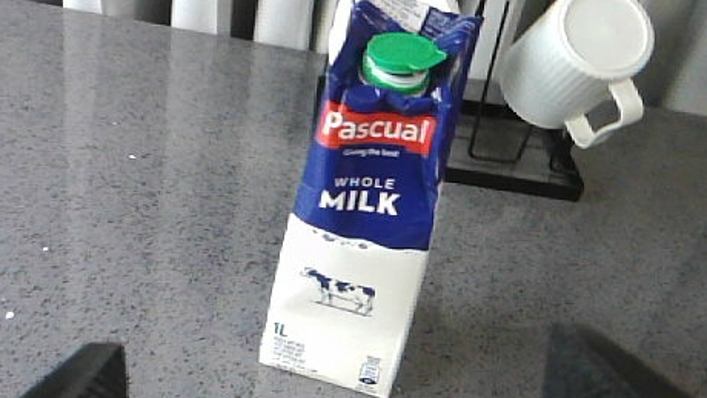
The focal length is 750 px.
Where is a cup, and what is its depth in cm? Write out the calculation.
Position in the image: (575, 62)
Edge pixels: (534, 123), (645, 13)
Span in pixels = sqrt((645 - 534)^2 + (123 - 13)^2) = 156 px
Actual span: about 11.6 cm
Distance = focal length * actual span / span in pixels = 750 * 11.6 / 156 = 55.8 cm
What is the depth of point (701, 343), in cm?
50.4
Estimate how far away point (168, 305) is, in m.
0.447
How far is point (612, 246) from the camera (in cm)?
57.9
